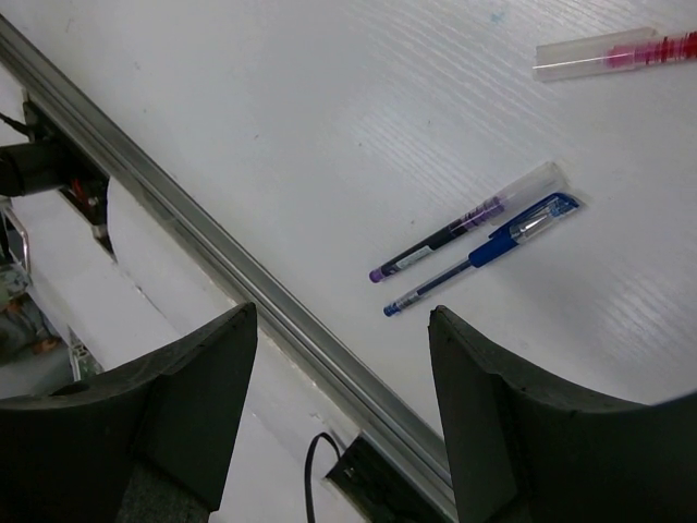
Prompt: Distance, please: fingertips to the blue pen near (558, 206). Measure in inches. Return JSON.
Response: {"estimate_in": 5.1}

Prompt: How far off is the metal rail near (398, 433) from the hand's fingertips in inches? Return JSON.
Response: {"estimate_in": 10.0}

